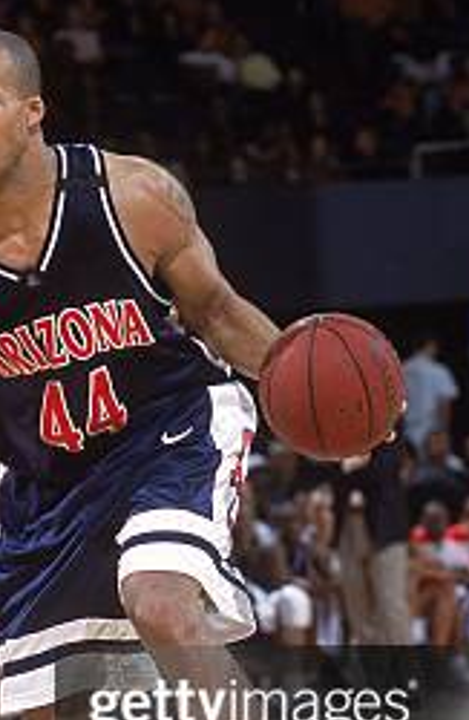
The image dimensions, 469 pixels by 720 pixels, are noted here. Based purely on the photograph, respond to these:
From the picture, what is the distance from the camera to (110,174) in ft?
23.5

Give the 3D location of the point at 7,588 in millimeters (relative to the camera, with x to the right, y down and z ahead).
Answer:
(-536, 540, 7155)

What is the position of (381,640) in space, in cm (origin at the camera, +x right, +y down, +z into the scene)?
(83, 158, 1713)

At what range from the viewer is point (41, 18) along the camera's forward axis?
25.9 metres

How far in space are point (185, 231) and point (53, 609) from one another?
3.05 feet

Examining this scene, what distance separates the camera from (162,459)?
23.1ft

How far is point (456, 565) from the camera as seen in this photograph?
1924cm

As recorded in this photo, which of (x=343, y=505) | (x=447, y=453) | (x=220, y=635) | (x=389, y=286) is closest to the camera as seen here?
(x=220, y=635)

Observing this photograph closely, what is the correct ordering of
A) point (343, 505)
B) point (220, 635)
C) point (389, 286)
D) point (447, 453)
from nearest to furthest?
point (220, 635) < point (343, 505) < point (447, 453) < point (389, 286)

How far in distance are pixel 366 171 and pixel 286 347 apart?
1868 cm

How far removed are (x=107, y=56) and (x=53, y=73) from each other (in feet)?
5.60

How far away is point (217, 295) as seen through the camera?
7065mm

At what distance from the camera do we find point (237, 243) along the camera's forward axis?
2435cm

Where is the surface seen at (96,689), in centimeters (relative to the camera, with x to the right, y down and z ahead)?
(-33, 79, 730)

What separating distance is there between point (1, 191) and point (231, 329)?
0.62 metres

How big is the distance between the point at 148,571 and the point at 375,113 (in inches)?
795

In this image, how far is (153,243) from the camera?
7.07 m

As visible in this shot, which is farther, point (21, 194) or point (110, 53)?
point (110, 53)

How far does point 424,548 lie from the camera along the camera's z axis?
19302mm

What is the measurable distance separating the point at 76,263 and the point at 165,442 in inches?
18.2

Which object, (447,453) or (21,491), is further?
(447,453)

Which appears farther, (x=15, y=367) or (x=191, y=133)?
(x=191, y=133)

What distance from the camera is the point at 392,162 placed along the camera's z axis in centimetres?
2574
